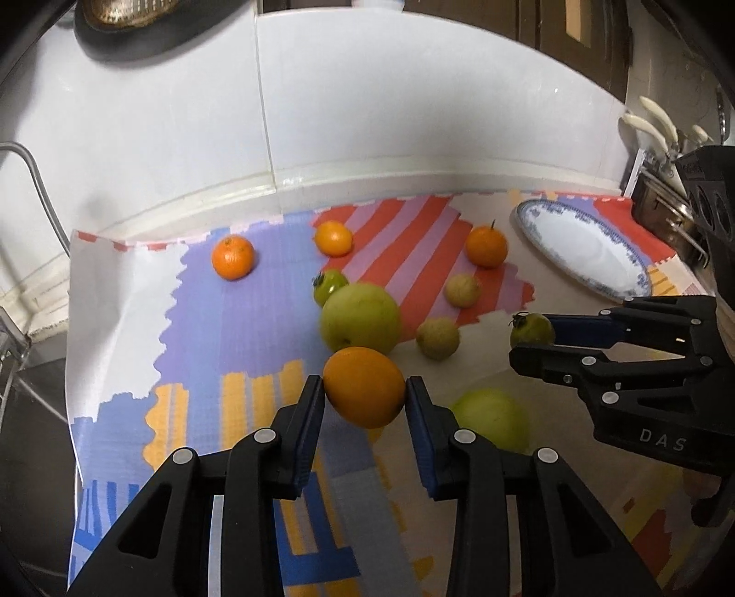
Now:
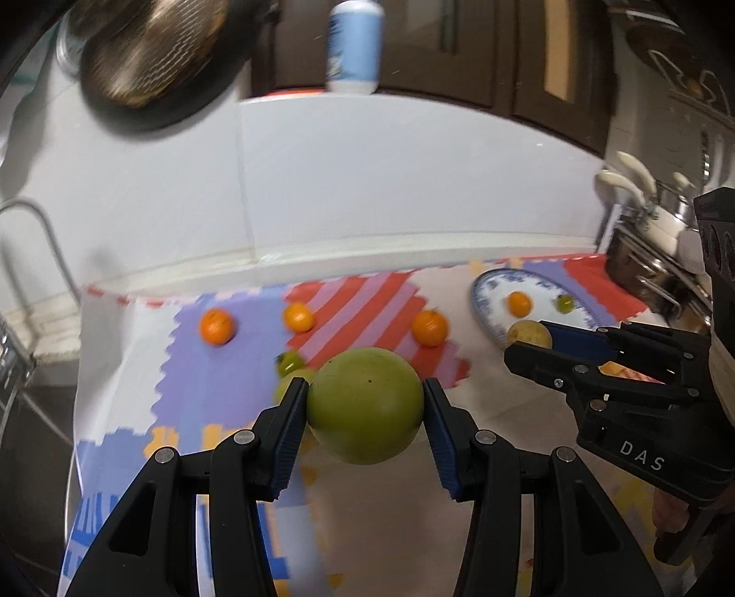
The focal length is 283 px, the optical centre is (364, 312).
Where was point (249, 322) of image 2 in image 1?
[272, 250]
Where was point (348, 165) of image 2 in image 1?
[381, 78]
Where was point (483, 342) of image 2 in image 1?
[540, 267]
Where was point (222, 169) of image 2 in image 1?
[238, 84]
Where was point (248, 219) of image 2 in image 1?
[268, 137]
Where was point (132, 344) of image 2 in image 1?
[131, 295]
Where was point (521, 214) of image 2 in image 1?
[553, 146]
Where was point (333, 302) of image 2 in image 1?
[370, 226]
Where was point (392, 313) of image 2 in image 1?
[439, 235]
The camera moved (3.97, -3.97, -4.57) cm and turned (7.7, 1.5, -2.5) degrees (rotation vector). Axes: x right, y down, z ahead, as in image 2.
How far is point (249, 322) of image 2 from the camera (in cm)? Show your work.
Match in image 1: (272, 250)
Lens distortion: too large to triangulate
Depth ≈ 31.2 cm
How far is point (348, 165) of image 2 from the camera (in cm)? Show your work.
Match in image 1: (381, 78)
Lens distortion: too large to triangulate
Depth ≈ 29.6 cm
